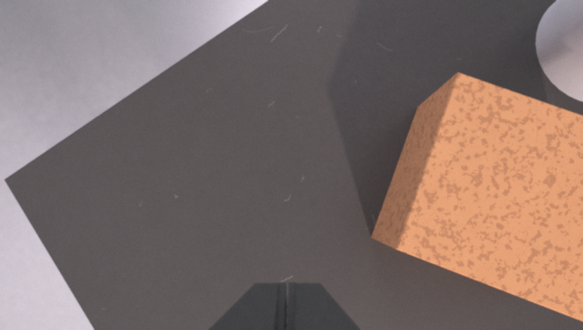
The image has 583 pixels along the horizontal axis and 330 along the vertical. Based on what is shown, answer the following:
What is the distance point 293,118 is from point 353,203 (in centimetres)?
7.7

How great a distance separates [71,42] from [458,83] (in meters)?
1.019

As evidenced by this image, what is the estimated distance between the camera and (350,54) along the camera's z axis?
28.5 cm

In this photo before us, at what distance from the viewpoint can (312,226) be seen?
272 mm

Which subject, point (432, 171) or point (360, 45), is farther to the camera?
point (360, 45)

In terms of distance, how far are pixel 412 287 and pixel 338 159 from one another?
10.5 cm

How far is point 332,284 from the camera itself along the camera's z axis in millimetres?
267

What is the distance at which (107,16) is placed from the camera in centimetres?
94.9

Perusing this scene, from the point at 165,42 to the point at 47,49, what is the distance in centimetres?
30.0

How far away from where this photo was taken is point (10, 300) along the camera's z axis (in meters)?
0.877

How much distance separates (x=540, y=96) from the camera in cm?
27.7

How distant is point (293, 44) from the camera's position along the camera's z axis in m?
0.287

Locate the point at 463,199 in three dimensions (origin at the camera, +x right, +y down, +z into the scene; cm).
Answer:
(9.1, 1.8, 19.7)

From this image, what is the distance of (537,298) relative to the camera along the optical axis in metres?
0.191

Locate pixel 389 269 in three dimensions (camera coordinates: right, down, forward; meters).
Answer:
(0.070, 0.075, 0.267)

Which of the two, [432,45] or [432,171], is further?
[432,45]

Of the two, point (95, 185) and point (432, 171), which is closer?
point (432, 171)
